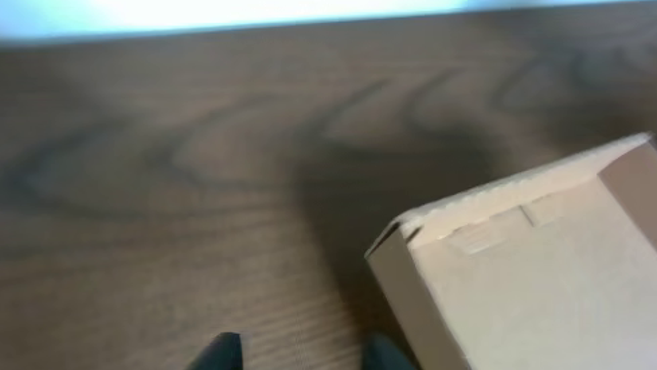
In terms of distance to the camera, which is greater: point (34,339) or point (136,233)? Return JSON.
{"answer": "point (136,233)"}
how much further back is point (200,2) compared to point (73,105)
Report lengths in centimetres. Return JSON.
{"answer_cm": 4.2}
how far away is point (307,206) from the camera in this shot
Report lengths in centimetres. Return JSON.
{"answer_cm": 31.0}
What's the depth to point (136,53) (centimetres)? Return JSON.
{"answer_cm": 30.5}
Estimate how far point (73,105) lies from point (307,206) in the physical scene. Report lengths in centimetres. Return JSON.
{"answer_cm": 16.8}
